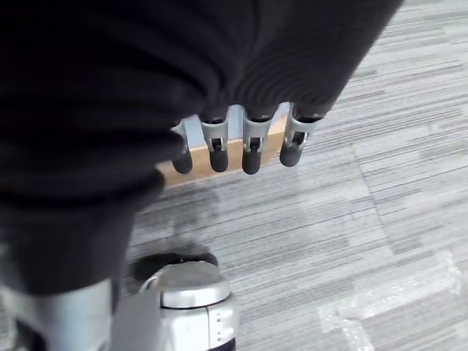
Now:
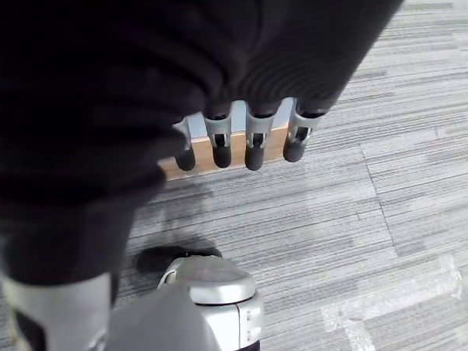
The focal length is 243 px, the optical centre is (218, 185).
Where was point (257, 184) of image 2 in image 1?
[251, 188]
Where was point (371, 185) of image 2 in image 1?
[365, 184]
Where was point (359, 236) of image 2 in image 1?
[354, 236]
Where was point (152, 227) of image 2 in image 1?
[150, 235]
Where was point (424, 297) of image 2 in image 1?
[422, 294]
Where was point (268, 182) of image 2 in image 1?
[262, 186]
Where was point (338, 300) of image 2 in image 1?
[334, 300]
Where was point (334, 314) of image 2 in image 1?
[331, 314]
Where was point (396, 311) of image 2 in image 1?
[394, 310]
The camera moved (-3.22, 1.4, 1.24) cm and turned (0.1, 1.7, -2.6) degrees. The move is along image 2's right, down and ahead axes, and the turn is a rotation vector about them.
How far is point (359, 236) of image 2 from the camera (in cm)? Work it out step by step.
In image 1: (354, 236)
Lens distortion: small
Corrected for the turn = (354, 236) rotated by (-0.1, -1.7, 2.6) degrees = (342, 241)
Parallax in x = 342 - 359 = -17 px
Pixels from centre = 342 - 218 = 124 px
Depth = (focal length * move right - pixels from centre * move ahead) / parallax = (243 * (-3.22) - 124 * 1.24) / (-17) = (-782.46 - 153.76) / (-17) = -936.22 / (-17) = 55.1 cm
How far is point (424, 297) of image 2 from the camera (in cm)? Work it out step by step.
In image 1: (422, 294)
Lens distortion: small
Corrected for the turn = (422, 294) rotated by (-0.1, -1.7, 2.6) degrees = (405, 301)
Parallax in x = 405 - 424 = -19 px
Pixels from centre = 405 - 218 = 187 px
Depth = (focal length * move right - pixels from centre * move ahead) / parallax = (243 * (-3.22) - 187 * 1.24) / (-19) = (-782.46 - 231.88) / (-19) = -1014.34 / (-19) = 53.4 cm
